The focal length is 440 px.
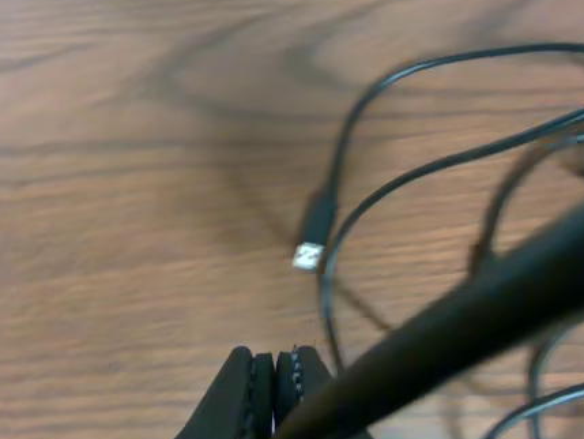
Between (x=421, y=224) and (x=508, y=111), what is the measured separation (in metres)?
0.085

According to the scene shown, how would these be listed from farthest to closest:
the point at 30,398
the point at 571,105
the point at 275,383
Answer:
the point at 571,105
the point at 30,398
the point at 275,383

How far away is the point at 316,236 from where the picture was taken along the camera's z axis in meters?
0.246

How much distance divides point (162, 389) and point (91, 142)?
0.494 feet

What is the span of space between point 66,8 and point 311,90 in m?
0.174

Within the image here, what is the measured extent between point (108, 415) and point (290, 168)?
16.7 centimetres

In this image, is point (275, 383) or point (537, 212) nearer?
point (275, 383)

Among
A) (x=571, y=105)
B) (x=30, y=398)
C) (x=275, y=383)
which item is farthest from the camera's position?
(x=571, y=105)

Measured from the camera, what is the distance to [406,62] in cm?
26.7

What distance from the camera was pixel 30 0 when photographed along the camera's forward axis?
28.6 centimetres

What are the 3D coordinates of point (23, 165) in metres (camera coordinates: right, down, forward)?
(-0.165, -0.033, 0.263)

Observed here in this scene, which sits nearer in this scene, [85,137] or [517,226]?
[517,226]

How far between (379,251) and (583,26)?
0.185 meters

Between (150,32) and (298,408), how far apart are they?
0.893 feet

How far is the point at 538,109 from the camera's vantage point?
25.8 centimetres

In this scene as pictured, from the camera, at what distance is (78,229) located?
254 millimetres

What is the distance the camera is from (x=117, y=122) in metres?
0.266

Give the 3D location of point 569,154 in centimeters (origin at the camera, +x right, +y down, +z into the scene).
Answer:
(15.6, -3.6, 25.2)

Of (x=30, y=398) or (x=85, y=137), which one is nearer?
(x=30, y=398)

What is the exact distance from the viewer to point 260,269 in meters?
0.245

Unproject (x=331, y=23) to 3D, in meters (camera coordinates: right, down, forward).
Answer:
(0.024, -0.121, 0.274)

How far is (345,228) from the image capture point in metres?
0.248

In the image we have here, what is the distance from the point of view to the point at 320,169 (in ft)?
0.838
